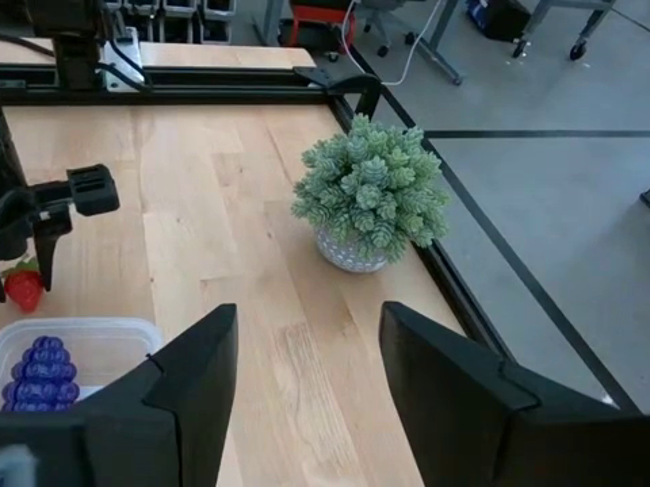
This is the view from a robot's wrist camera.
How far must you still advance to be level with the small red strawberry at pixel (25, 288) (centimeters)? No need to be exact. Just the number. 24
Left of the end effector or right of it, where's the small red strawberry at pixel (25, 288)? left
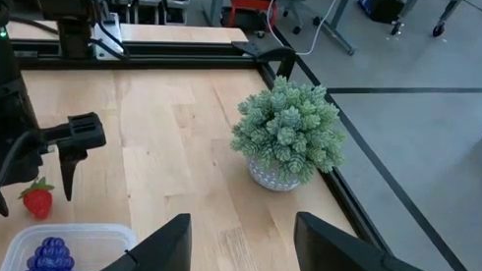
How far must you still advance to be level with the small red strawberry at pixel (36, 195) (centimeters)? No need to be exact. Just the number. 24
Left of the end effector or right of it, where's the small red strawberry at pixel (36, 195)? left
